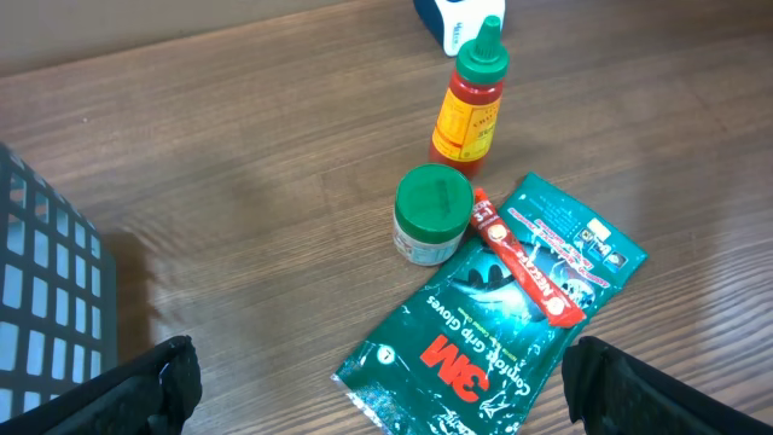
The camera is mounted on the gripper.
Fill the blank with left or right so the sentence is correct for the camera view: 'The gripper is not to the ___ of the green pouch.'
Answer in JSON.
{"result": "right"}
Suppose the photo is turned upside down. Does the bottle seen at (463, 134) end up nearer the top than the green pouch? Answer in JSON.
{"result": "no"}
